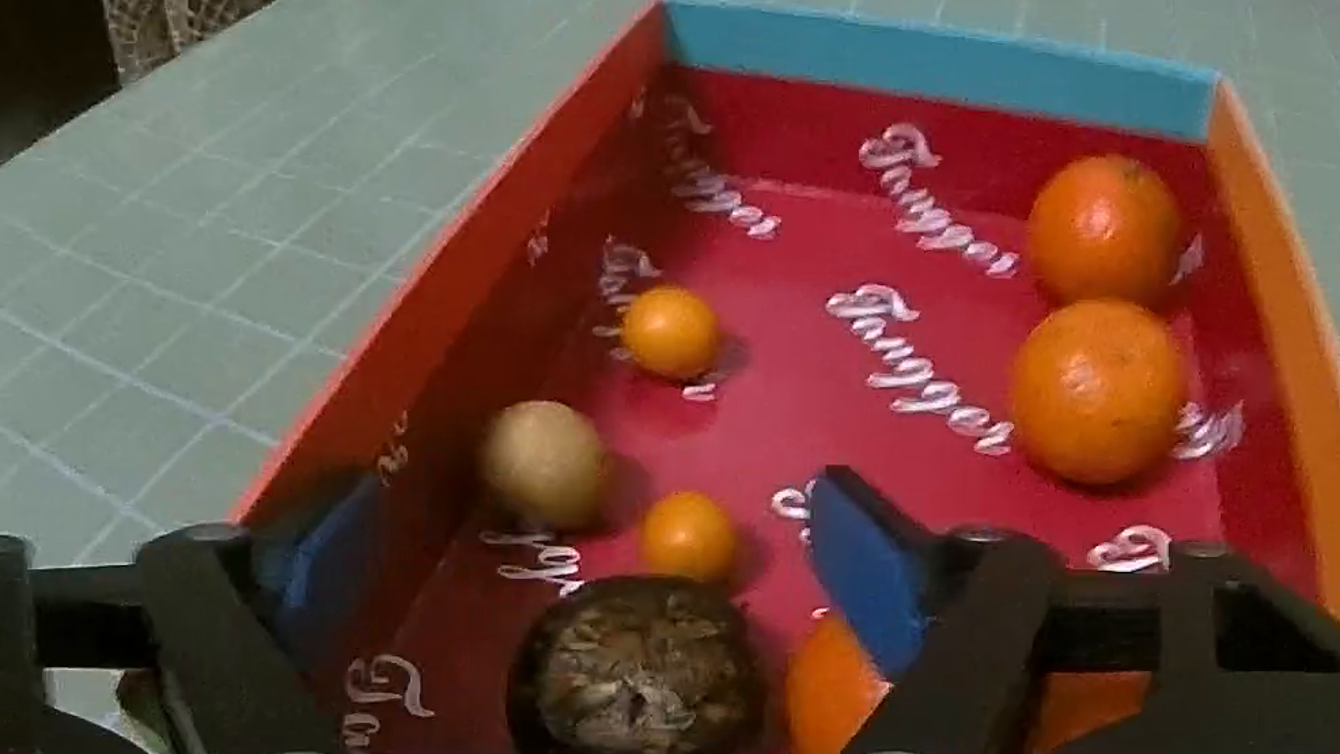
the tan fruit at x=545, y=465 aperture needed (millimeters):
26
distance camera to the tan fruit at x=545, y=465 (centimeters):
19.1
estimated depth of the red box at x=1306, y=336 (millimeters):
161
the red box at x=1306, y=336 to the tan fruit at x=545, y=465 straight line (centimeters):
15.2
